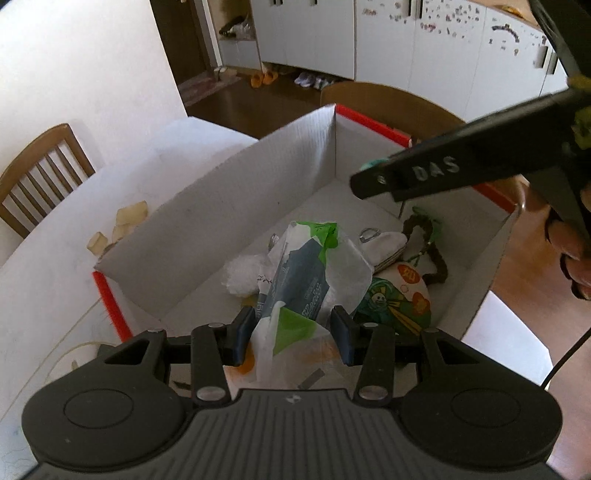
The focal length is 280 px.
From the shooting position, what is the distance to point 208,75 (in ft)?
8.04

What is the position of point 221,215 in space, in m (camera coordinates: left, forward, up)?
(0.066, 0.251, 0.029)

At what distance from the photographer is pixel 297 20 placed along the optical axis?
156.7 centimetres

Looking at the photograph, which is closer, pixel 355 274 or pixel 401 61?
pixel 355 274

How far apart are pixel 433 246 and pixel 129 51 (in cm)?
125.6

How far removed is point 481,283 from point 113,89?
1.30 metres

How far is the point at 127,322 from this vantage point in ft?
0.52

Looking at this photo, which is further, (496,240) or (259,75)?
(259,75)

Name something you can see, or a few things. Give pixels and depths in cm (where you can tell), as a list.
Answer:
- green cartoon pouch (395, 303): 20.5 cm
- dark beaded string (425, 236)
- clear plastic bag (307, 281)
- open white cardboard box (236, 192): 24.9 cm
- white fluffy ball (240, 273): 25.2 cm

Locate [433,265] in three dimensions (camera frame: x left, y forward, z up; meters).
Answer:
(-0.146, 0.262, -0.019)

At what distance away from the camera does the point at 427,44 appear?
1153 mm

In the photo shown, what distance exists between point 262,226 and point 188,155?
0.22 metres

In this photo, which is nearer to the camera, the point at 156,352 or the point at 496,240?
the point at 156,352

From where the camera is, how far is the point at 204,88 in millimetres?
2285

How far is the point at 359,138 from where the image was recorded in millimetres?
270

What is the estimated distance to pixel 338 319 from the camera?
0.12 m

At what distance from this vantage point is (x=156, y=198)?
1.217ft

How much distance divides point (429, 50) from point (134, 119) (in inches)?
64.23
